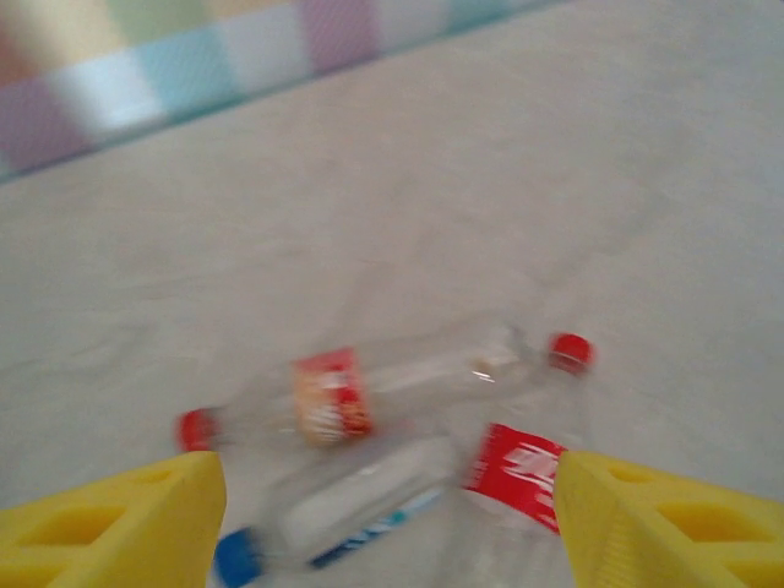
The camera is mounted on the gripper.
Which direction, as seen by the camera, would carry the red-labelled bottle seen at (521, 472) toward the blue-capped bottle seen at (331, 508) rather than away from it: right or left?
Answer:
left
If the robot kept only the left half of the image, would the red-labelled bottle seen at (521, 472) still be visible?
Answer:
no
